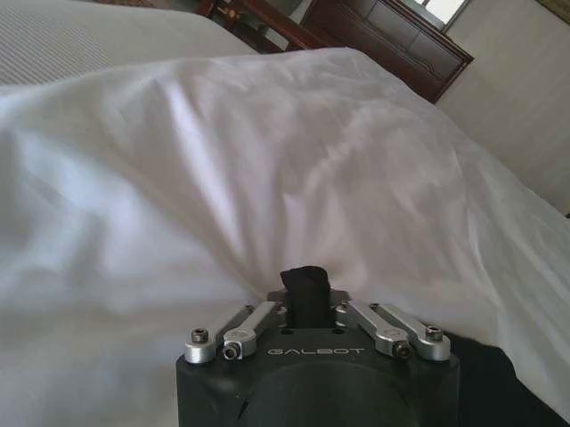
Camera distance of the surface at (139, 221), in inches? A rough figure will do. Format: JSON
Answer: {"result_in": 7}
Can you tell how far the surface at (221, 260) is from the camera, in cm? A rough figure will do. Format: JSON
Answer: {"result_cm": 19}
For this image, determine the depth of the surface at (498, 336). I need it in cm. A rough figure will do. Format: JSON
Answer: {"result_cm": 28}
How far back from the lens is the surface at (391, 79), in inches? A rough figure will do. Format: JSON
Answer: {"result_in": 43}
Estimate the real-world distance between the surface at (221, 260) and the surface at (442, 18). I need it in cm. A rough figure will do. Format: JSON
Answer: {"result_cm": 315}
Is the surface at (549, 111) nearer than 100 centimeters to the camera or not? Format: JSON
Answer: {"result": false}
